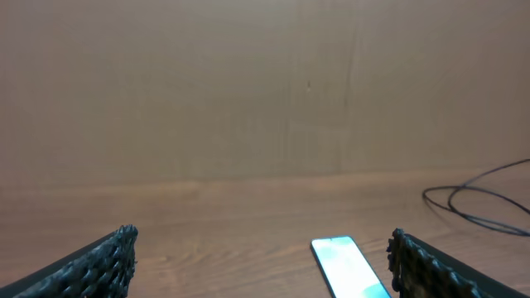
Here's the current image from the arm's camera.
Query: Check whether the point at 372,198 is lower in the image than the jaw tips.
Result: No.
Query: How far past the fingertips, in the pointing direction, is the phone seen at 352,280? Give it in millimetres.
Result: Approximately 190 millimetres.
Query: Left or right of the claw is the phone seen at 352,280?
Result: Confirmed: right.
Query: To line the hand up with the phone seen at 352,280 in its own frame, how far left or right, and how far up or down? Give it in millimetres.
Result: Move 124 millimetres to the right and 263 millimetres down.
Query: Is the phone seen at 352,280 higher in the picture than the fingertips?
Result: No.
